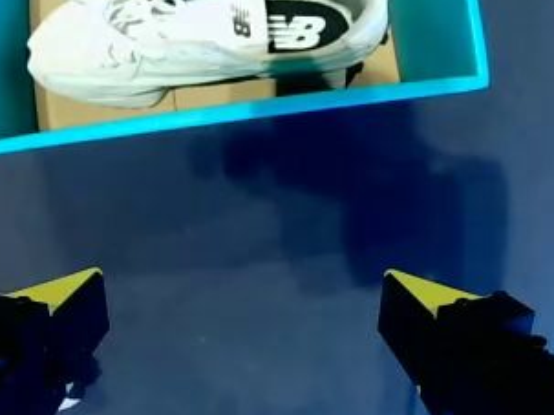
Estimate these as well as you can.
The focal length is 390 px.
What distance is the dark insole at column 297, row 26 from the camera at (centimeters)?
27.5 centimeters
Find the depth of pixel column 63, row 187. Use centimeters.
34.3 centimeters
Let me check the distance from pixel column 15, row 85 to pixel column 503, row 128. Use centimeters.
49.3 centimeters
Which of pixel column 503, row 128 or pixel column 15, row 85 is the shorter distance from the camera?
Pixel column 15, row 85
